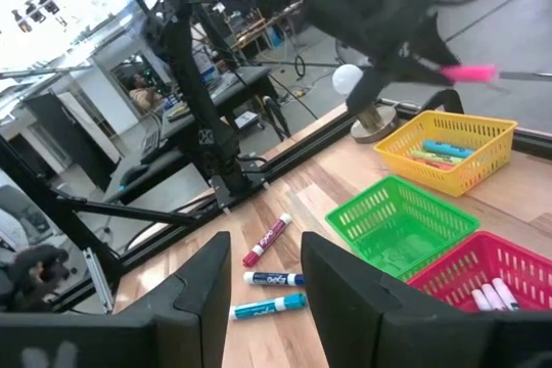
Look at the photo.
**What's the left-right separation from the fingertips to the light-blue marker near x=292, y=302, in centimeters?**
right 6.4 cm

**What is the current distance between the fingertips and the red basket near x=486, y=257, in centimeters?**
30.8 cm

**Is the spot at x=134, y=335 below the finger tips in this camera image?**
yes

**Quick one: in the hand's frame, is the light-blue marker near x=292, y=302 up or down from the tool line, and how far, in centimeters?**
down 23.3 cm

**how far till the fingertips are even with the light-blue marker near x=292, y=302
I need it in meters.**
0.249 m

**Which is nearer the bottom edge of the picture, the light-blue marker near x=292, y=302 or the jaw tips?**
the light-blue marker near x=292, y=302

